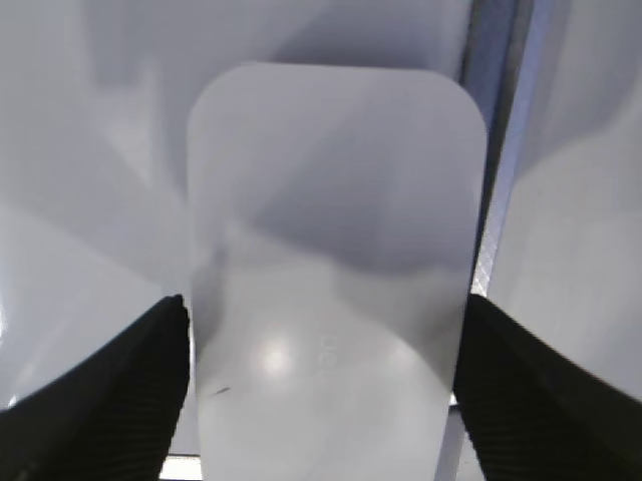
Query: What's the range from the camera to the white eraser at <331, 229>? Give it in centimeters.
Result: About 10.3 centimeters
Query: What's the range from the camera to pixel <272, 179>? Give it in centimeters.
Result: About 10.0 centimeters
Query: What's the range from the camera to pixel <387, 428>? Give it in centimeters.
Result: About 12.2 centimeters
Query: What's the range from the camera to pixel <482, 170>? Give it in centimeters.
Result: About 10.2 centimeters
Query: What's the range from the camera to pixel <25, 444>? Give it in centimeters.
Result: About 6.4 centimeters
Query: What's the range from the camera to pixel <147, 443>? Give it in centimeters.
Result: About 9.4 centimeters
